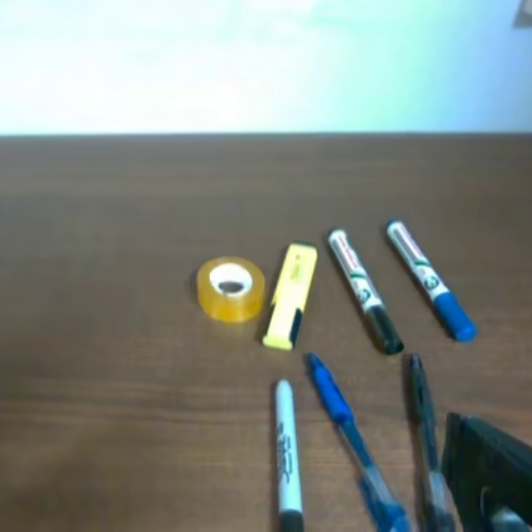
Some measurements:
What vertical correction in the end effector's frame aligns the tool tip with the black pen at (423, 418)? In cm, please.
13.9 down
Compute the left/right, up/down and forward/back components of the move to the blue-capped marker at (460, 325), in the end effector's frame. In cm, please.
17.7 to the right, then 11.5 down, then 22.9 forward
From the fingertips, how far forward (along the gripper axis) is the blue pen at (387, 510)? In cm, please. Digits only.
10.6
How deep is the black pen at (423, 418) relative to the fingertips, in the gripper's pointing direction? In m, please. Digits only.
0.159
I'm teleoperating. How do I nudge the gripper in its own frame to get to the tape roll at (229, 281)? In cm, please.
0.8 to the right, then 10.2 down, then 27.5 forward
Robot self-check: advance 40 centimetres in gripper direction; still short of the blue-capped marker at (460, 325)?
No
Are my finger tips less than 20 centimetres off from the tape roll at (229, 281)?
No
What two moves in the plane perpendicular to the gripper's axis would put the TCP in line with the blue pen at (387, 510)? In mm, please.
90 to the right, then 154 down
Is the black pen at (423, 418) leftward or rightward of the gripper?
right
